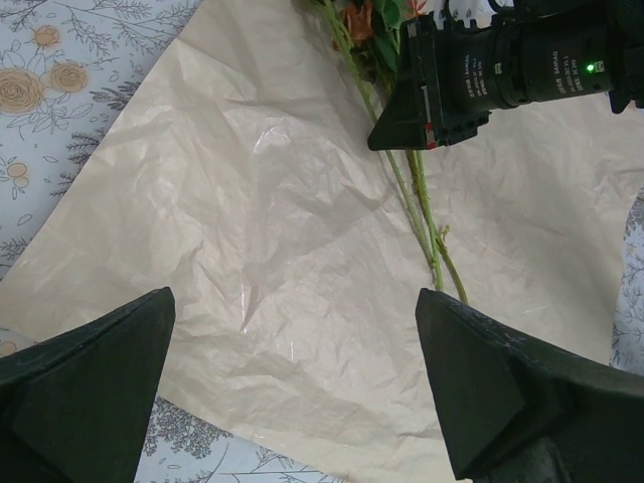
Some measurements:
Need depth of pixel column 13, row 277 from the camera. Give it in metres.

0.272 metres

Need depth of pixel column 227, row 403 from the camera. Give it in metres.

0.320 metres

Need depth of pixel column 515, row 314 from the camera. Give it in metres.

0.459 metres

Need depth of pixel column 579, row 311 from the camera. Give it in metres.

0.493 metres

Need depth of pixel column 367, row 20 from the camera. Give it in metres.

0.437 metres

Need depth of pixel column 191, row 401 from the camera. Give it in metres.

0.308 metres

